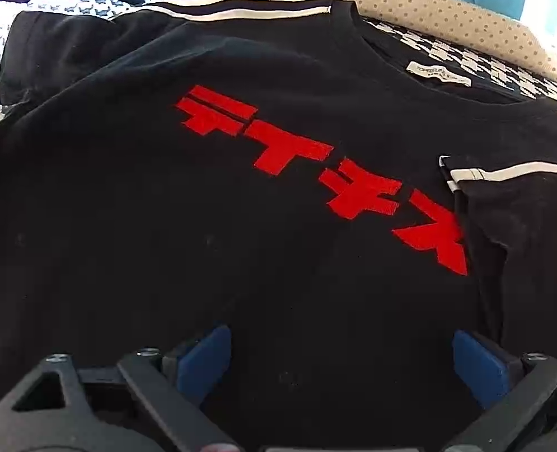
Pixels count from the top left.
[request] please estimate depth for pixel [397, 155]
In inches, please. Roughly is fine. Format: JSON
[reply] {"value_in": 8}
[request] please estimate depth for pixel [65, 94]
In inches, please. Roughly is fine. Format: JSON
[reply] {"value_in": 8}
[request] please estimate depth for pixel [107, 121]
In inches, please. Roughly is fine. Format: JSON
[reply] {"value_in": 8}
[request] please estimate depth for pixel [437, 406]
In inches, please. Roughly is fine. Format: JSON
[reply] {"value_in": 5}
[request] please estimate depth for pixel [357, 301]
In inches, please. Roughly is fine. Format: JSON
[reply] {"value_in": 6}
